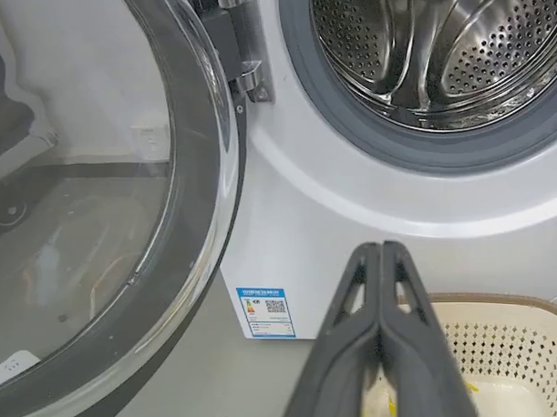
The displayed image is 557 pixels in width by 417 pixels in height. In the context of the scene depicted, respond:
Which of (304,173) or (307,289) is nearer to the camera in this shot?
(304,173)

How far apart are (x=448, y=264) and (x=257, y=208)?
0.248 m

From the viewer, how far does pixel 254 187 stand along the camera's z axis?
0.538 m

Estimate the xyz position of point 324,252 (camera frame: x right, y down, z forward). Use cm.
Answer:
(5.7, 5.7, 57.5)

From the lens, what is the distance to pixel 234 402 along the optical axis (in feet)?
2.184

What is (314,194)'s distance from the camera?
532mm

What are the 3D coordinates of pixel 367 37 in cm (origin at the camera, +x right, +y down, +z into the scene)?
(14.8, -29.0, 75.3)

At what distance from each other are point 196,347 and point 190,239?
470 millimetres

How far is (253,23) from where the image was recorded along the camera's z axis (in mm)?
447

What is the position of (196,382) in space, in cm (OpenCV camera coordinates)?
(-12.3, 26.7, 71.5)

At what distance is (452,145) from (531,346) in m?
0.296

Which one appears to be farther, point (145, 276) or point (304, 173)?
point (304, 173)

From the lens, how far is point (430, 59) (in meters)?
0.743

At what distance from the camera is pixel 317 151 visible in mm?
513

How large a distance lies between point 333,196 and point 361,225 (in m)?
0.049

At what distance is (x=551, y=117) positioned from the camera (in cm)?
41.6

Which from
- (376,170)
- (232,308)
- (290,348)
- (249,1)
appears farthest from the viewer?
(232,308)

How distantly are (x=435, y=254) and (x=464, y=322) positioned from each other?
0.355 feet

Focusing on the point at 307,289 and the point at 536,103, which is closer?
the point at 536,103

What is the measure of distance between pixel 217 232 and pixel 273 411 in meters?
0.401

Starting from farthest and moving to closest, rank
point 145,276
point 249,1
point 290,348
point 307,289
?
point 290,348 > point 307,289 > point 249,1 > point 145,276

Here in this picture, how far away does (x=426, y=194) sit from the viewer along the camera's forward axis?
19.95 inches

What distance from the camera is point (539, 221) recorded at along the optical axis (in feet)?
1.532
